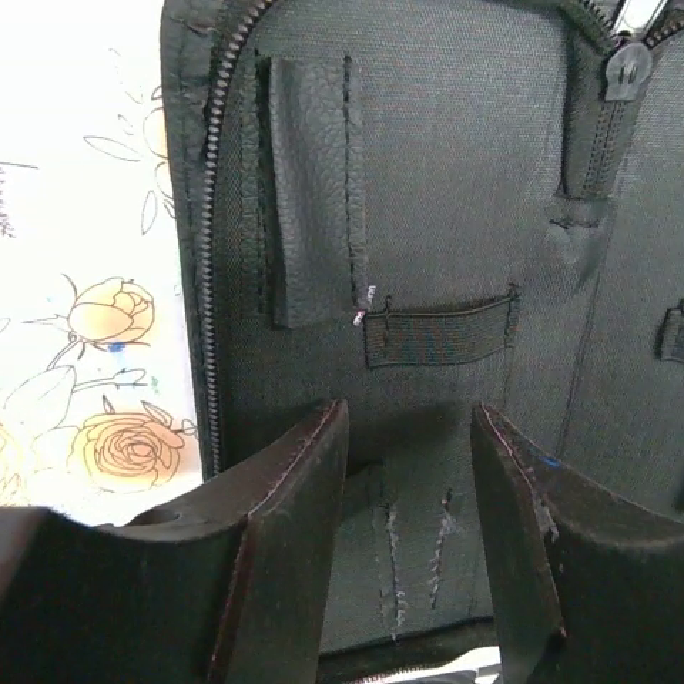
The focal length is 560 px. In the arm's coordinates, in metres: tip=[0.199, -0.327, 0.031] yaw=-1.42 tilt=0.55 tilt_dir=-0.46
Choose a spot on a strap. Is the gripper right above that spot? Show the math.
Strap: pixel (463, 335)
Spot straight below the gripper: (396, 396)
Offset right in the picture ≈ 0.019 m
Offset up in the picture ≈ 0.017 m
Picture right, in the arm's axes = (cos(yaw), sin(yaw)) = (cos(-1.42), sin(-1.42)) = (0.150, -0.989)
Picture up, in the arm's axes = (-sin(yaw), cos(yaw)) = (0.989, 0.150)
Move = offset right × picture right + offset up × picture up = 0.019 × (0.150, -0.989) + 0.017 × (0.989, 0.150) = (0.020, -0.016) m
Target = tip + move = (0.199, -0.327) + (0.020, -0.016) = (0.219, -0.343) m
Length of the move = √(0.020² + (-0.016)²) = 0.026 m
Lined up (within 0.02 m)? 0.026 ≥ 0.02, so no
